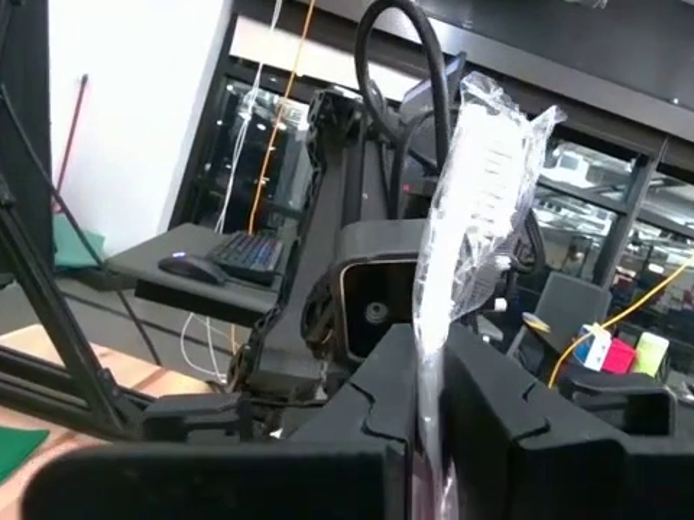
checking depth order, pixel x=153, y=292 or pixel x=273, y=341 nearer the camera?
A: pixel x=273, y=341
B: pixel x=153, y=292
A: pixel x=273, y=341
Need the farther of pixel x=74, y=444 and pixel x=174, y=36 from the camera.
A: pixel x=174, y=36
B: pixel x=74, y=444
A: pixel x=174, y=36
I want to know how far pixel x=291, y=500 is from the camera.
4cm
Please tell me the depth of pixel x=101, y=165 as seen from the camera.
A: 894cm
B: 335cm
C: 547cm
B: 335cm
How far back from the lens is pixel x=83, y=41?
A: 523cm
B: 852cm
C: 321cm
C: 321cm
